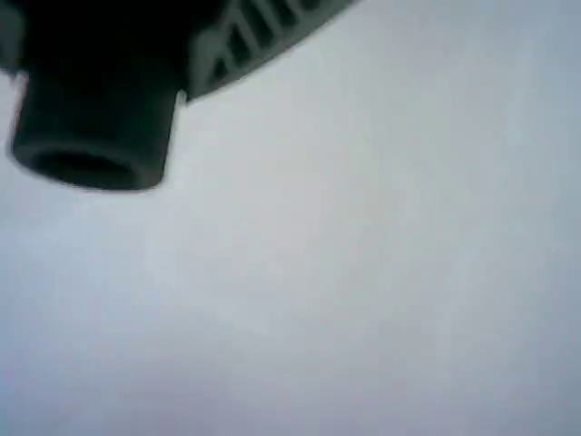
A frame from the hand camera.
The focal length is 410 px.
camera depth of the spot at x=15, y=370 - 242 mm.
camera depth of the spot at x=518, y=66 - 204 mm.
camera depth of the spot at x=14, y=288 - 230 mm.
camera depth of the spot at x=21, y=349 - 239 mm.
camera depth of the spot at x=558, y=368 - 242 mm.
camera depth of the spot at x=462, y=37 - 201 mm.
